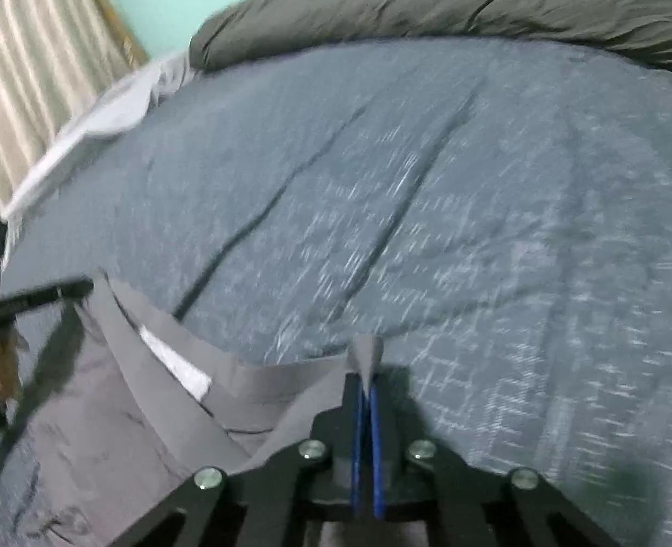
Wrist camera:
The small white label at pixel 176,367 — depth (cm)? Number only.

19.0

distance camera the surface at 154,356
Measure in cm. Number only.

20.0

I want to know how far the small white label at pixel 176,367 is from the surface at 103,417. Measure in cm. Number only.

9.2

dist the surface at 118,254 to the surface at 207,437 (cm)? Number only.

27.0

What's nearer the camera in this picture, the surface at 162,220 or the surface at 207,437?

surface at 207,437

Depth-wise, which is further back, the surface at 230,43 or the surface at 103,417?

surface at 230,43

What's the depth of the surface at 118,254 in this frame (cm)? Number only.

32.1

